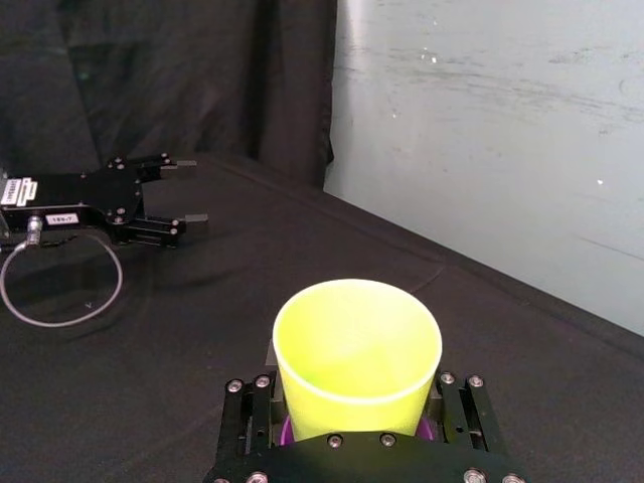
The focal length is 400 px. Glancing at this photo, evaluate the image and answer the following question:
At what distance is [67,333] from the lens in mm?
338

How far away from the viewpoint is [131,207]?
12.59 inches

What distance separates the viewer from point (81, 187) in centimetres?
32.2

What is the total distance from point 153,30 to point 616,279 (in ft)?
2.748

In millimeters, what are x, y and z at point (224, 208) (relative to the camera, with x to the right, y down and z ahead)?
(-146, -56, 572)

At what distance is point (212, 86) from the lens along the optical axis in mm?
761

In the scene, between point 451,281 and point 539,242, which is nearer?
point 451,281

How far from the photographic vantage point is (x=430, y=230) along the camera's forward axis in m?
0.847

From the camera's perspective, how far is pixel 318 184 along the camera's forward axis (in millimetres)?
886

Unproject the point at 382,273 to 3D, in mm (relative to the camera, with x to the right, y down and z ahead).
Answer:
(61, 27, 427)

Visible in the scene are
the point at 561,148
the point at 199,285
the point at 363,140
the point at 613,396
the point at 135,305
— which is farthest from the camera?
the point at 363,140

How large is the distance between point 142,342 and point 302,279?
16.2cm

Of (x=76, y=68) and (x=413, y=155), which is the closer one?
(x=76, y=68)

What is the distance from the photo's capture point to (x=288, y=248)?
1.550 ft

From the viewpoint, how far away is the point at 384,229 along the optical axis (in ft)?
1.696

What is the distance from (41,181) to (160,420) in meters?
0.213

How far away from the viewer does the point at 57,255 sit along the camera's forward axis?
448 mm

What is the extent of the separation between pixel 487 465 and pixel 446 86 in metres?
0.714

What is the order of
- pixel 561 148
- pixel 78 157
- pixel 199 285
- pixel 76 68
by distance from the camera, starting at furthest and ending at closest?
pixel 78 157
pixel 76 68
pixel 561 148
pixel 199 285

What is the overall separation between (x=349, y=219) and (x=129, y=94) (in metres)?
0.464

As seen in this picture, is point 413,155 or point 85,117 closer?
point 85,117

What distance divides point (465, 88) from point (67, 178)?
618 millimetres

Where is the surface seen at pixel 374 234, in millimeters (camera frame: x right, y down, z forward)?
(62, -16, 506)
